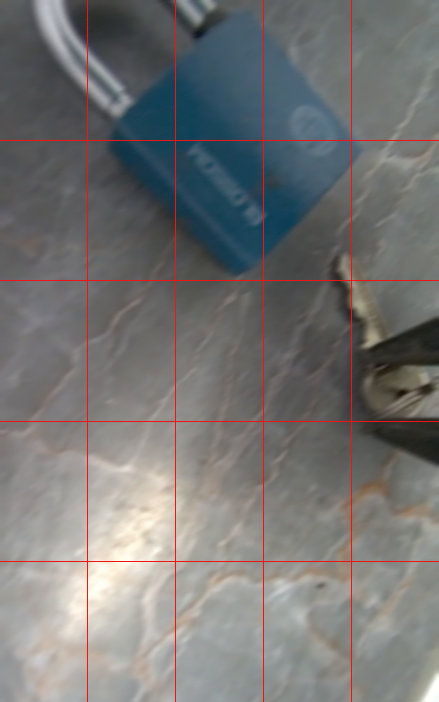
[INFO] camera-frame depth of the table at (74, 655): 2.7 in
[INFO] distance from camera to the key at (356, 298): 4.1 in
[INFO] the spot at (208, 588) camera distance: 3.2 in
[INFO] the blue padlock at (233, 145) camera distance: 3.1 in
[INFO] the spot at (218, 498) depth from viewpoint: 3.3 in
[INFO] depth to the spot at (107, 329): 3.1 in
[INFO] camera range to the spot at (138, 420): 3.1 in
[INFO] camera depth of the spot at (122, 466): 3.0 in
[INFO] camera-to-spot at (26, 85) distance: 3.1 in
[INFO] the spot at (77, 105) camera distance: 3.2 in
